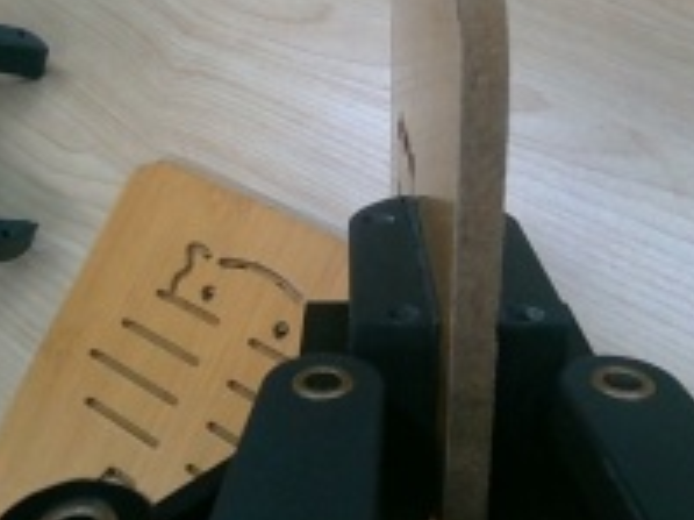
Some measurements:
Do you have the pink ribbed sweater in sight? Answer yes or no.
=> No.
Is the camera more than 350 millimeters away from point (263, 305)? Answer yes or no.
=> No.
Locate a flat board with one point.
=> (165, 336)
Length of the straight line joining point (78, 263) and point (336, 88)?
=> 120 millimeters.
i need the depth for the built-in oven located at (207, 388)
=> Not in the image.
